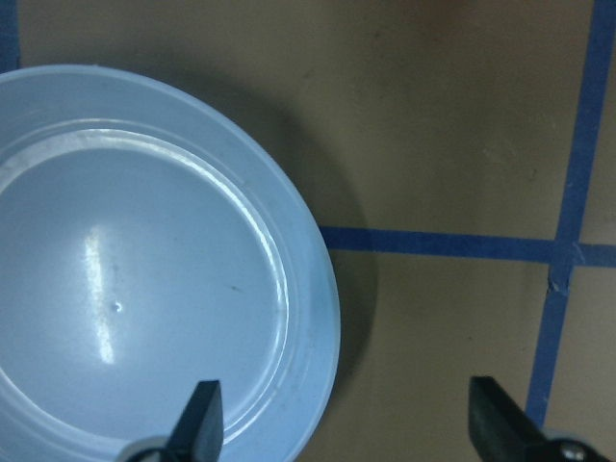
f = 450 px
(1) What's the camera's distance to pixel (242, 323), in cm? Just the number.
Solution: 19.8
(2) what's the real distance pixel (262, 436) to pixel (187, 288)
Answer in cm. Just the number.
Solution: 7.4
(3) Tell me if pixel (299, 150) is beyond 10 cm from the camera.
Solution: yes
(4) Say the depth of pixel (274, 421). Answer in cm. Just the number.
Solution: 19.8
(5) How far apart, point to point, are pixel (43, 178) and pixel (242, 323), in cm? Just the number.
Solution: 10.4
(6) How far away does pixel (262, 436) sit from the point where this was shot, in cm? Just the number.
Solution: 20.0
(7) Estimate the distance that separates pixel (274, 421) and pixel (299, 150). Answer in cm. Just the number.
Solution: 11.9
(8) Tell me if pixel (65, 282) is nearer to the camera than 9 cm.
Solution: no
